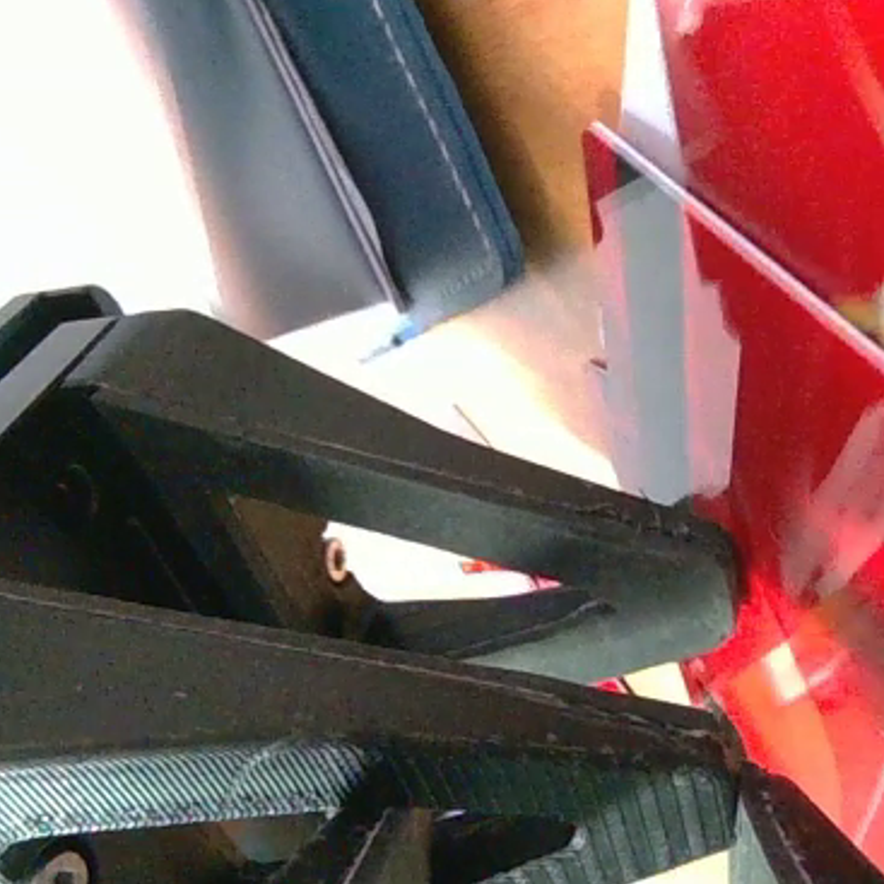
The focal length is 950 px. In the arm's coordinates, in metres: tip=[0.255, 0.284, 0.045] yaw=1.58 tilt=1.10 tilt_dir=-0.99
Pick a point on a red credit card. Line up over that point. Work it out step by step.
Red credit card: at (853, 487)
Going straight down, the gripper lands at: (577, 822)
Offset right in the image ≈ -0.006 m (measured in the arm's xy plane; from this camera angle, the point appears right of the landing spot)
Offset up in the image ≈ 0.028 m
Image right, in the arm's axes = (cos(yaw), sin(yaw)) = (cos(1.58), sin(1.58)) = (-0.009, 1.000)
Image up, in the arm's axes = (-sin(yaw), cos(yaw)) = (-1.000, -0.009)
Move = offset right · image right + offset up · image up = -0.006 · (-0.009, 1.000) + 0.028 · (-1.000, -0.009) = (-0.028, -0.006) m
New position = tip + move = (0.255, 0.284) + (-0.028, -0.006) = (0.227, 0.278) m
Distance to move = √((-0.028)² + (-0.006)²) = 0.029 m
Lined up already (within 0.02 m)? 0.029 ≥ 0.02, so no
